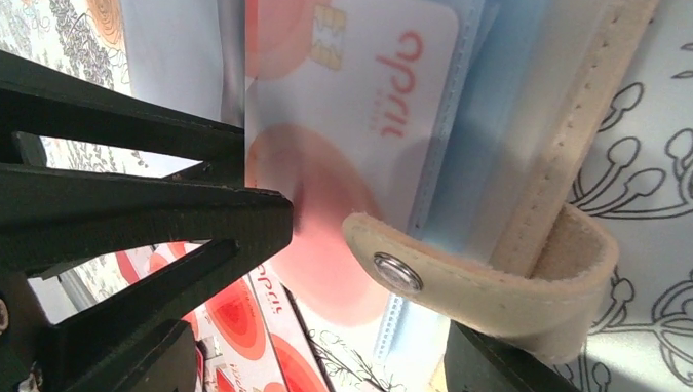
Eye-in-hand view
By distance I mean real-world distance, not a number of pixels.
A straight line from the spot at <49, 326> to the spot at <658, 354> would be 12.1 cm long.
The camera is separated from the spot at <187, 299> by 10.1 cm.
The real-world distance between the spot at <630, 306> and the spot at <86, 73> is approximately 26.1 cm.
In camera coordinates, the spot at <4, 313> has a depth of 7.6 cm.
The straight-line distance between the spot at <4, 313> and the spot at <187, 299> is 3.6 cm.
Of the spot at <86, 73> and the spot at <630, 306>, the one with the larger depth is the spot at <86, 73>.
